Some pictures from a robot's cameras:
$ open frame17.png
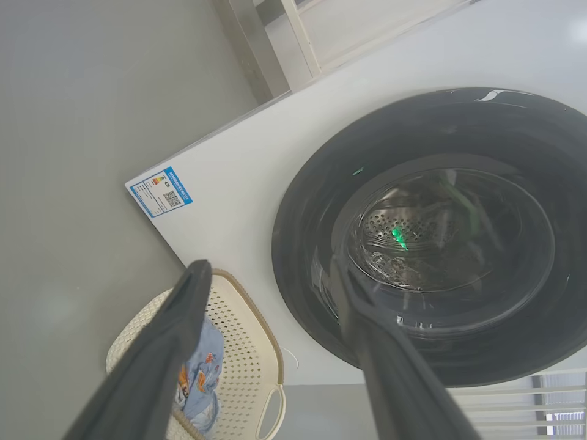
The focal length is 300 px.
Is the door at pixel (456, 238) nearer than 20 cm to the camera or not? no
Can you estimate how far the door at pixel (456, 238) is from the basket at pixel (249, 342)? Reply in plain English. Best guess: 40.9 cm.
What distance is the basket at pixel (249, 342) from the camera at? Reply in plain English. It's roughly 58.1 cm from the lens.
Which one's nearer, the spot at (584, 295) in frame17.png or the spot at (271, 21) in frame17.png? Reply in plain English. The spot at (584, 295) in frame17.png is in front.
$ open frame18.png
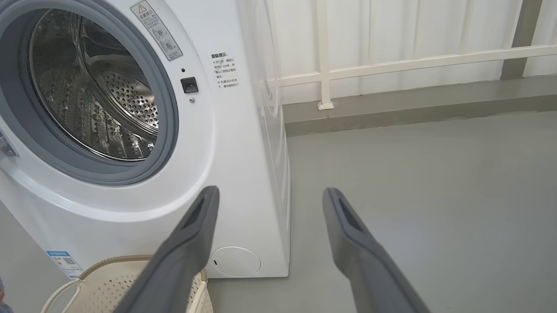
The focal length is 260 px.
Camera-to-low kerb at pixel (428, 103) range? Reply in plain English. About 109.2 cm from the camera.
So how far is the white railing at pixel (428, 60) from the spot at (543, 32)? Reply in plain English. I'd say 45.3 cm.
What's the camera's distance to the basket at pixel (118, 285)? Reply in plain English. Estimated at 53.5 cm.
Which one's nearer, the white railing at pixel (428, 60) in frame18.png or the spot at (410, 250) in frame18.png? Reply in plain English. That would be the spot at (410, 250) in frame18.png.
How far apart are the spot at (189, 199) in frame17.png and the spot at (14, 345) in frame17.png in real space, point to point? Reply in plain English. Around 27.8 cm, point to point.
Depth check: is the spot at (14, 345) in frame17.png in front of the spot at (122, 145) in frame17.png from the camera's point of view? yes
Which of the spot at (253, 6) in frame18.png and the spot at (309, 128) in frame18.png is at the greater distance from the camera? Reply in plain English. The spot at (309, 128) in frame18.png is more distant.
